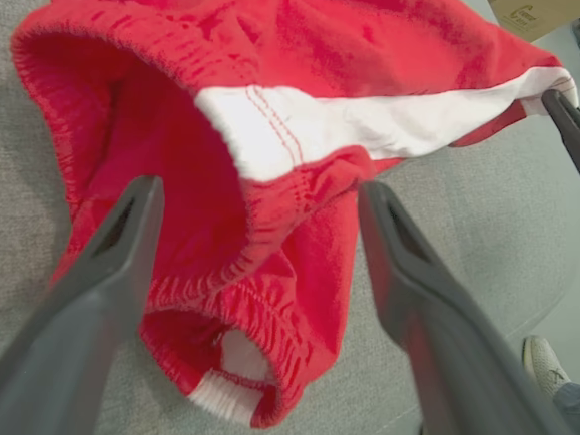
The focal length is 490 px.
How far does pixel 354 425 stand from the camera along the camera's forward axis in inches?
8.91

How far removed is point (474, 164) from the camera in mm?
370

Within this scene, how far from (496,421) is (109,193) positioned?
0.384ft

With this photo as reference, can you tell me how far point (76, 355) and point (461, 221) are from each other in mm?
301

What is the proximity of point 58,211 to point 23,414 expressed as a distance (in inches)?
3.83

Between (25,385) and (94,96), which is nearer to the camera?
(25,385)

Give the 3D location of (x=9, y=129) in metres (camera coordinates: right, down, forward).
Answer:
(-0.084, -0.026, 0.138)

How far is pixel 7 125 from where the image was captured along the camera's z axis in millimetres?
138

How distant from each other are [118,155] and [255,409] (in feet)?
0.293

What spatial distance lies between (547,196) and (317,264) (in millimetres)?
405

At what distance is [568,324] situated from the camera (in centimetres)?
127.4

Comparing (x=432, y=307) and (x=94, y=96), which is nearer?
(x=432, y=307)

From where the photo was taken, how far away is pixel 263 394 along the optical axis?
0.524 ft

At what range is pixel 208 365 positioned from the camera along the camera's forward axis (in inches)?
6.23

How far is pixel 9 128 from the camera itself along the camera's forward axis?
138 mm

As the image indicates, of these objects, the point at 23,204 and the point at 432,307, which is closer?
the point at 432,307

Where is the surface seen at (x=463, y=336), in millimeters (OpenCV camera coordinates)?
(25, 17, 76)

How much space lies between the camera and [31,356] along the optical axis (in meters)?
0.066

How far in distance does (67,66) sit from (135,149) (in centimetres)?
3.0

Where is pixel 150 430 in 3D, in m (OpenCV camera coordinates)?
(-0.044, 0.067, 0.156)

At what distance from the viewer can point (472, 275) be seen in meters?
0.330
